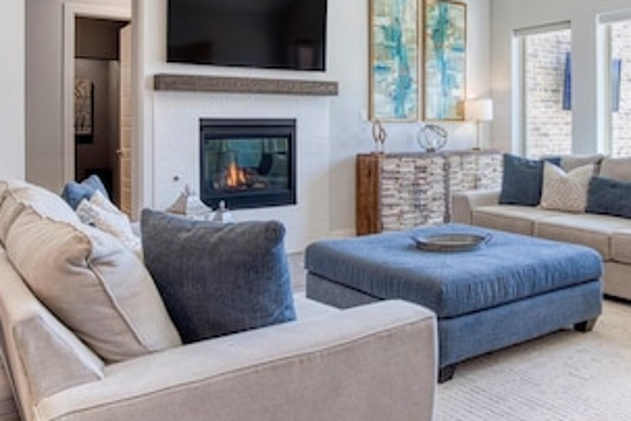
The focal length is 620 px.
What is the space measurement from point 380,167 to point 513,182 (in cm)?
129

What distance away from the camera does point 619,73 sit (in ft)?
18.3

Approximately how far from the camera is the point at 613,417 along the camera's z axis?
2.39 m

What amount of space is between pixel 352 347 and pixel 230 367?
13.3 inches

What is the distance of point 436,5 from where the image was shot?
628 cm

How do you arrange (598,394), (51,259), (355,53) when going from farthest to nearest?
(355,53), (598,394), (51,259)

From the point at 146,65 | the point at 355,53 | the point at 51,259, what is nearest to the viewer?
the point at 51,259

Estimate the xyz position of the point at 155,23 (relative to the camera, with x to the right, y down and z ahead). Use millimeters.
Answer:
(-1233, -1479, 4946)

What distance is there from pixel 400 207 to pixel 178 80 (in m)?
2.30

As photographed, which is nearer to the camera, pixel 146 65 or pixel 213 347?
pixel 213 347

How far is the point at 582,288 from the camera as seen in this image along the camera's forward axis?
3191mm

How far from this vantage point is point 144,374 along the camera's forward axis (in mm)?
1550

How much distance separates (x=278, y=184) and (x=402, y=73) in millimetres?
1747

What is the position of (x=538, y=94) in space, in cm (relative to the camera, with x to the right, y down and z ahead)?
(248, -128, 652)

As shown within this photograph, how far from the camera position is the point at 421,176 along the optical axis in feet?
19.6

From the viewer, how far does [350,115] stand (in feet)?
19.5

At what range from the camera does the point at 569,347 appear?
314cm

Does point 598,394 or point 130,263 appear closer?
point 130,263

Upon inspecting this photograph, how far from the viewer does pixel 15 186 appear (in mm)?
2550

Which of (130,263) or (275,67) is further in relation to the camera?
(275,67)

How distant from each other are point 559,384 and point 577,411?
0.87ft

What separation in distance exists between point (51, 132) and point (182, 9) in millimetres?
2122

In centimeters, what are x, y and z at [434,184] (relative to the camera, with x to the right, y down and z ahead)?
(119, -27, 605)
